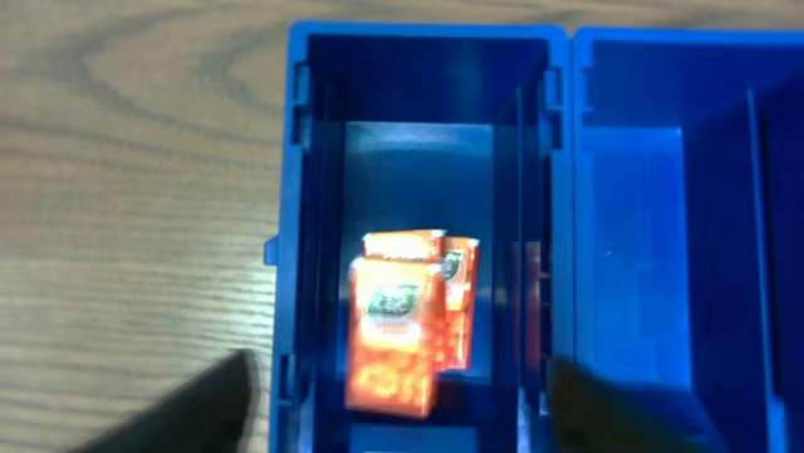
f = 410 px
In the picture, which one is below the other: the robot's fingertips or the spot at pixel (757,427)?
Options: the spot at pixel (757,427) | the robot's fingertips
the spot at pixel (757,427)
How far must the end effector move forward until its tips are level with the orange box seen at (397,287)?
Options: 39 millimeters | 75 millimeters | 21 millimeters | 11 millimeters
75 millimeters
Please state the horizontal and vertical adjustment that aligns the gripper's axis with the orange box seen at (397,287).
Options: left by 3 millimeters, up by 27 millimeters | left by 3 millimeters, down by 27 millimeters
left by 3 millimeters, down by 27 millimeters
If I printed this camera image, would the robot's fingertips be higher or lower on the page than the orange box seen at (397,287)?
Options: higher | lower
lower
